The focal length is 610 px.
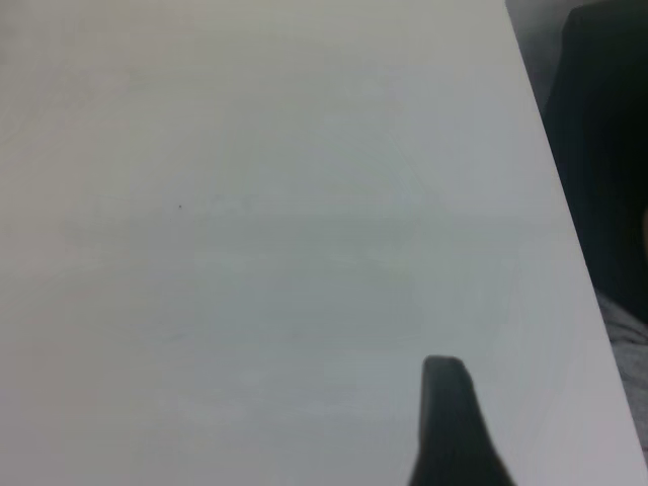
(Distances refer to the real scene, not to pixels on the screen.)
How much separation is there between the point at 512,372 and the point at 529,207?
0.152 m

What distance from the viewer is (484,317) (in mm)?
474

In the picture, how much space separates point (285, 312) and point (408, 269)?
0.345ft

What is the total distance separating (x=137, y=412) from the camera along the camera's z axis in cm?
42.7

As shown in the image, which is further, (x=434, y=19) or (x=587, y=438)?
(x=434, y=19)

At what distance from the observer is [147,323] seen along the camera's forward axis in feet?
1.507

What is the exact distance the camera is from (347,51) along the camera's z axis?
615 millimetres

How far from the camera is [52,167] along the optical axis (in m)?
0.524

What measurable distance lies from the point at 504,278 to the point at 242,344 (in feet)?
0.697

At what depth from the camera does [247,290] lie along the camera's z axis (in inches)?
18.77

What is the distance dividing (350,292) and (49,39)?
39.0 centimetres

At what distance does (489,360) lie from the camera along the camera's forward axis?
0.456 meters

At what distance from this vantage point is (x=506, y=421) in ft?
1.423

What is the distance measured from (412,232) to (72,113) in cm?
32.0

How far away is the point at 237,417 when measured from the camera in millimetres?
428

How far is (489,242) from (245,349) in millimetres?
217

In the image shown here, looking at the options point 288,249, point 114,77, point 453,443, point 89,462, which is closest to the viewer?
point 453,443

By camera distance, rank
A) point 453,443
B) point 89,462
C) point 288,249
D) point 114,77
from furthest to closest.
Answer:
point 114,77
point 288,249
point 89,462
point 453,443

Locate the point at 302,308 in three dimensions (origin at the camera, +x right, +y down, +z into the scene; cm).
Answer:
(-1.2, 4.6, 47.2)

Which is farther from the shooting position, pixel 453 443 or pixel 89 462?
pixel 89 462

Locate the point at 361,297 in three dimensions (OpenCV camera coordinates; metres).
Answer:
(0.034, 0.038, 0.479)

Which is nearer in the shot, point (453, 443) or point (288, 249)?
point (453, 443)

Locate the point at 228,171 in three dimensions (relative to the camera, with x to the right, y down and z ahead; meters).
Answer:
(-0.078, -0.066, 0.532)
